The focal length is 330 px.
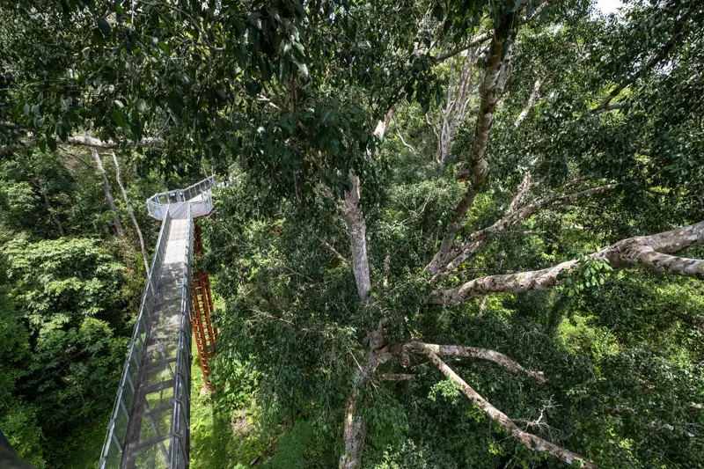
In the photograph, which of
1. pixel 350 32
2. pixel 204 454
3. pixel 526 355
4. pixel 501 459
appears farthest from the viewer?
pixel 204 454

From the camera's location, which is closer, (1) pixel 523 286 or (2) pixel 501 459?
(1) pixel 523 286

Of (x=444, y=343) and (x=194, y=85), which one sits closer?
(x=194, y=85)

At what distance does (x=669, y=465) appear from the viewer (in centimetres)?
530

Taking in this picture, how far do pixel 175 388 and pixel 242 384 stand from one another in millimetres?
7384

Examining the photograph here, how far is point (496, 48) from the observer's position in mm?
3145

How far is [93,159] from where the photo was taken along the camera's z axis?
1916 cm

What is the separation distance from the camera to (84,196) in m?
19.1

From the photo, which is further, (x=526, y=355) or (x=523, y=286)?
(x=526, y=355)

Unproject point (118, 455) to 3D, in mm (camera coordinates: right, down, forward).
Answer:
(-3368, 3184, 4777)

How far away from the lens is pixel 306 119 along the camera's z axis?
2900mm

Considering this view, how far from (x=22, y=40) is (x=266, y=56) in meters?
4.81

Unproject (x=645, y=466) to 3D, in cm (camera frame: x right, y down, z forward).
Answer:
(458, 363, 518)

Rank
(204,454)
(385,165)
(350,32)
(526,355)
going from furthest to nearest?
1. (204,454)
2. (526,355)
3. (385,165)
4. (350,32)

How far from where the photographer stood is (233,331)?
6.07 meters

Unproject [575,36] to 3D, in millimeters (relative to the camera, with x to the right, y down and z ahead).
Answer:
(4151, -3685, 6168)

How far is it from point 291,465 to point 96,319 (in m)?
10.5

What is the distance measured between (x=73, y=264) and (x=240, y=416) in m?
10.3

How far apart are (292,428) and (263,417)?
4.37 metres

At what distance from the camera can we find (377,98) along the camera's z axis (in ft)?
14.6

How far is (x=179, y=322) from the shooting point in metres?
7.64

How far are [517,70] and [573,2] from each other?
2.14 meters

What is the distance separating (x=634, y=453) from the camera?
5441 mm
